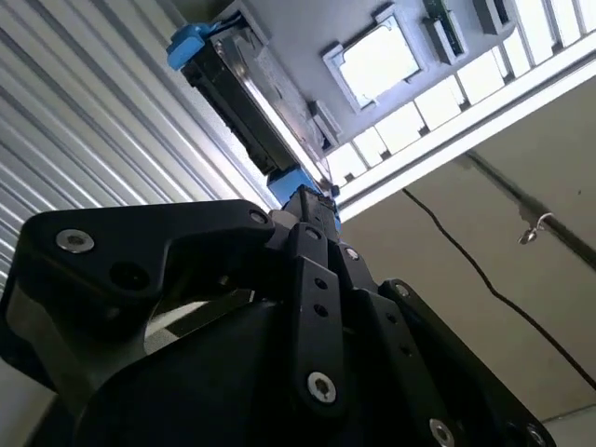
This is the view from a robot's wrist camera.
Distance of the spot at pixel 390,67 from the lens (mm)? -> ~281 millimetres
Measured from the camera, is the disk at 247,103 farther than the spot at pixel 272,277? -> yes
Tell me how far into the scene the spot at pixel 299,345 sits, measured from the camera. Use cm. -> ~7.1 centimetres
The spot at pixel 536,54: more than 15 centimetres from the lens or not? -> yes
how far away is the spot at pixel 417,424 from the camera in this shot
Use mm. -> ~65 millimetres
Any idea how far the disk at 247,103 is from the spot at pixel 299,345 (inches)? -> ~4.9 inches
